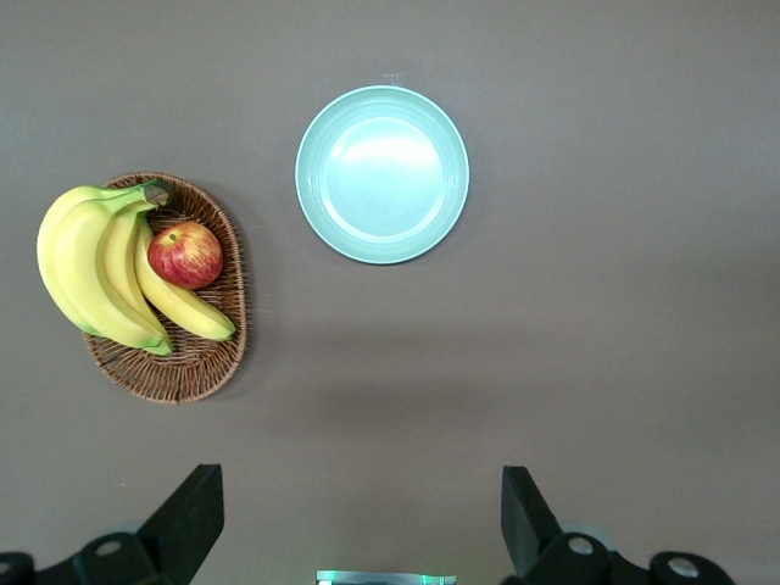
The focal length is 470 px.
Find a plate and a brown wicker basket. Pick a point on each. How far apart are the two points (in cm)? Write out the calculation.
Plate: pixel (383, 161), depth ≈ 55.0 cm
Brown wicker basket: pixel (201, 365), depth ≈ 59.1 cm
Gap across the image ≈ 33.4 cm
Depth gap = 59.1 - 55.0 = 4.1 cm
Total distance = √(gap across the image² + depth gap²) = √(33.4² + 4.1²) = 33.7 cm
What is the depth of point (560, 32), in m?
0.53
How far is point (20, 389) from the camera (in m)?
0.62
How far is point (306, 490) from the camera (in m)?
0.63
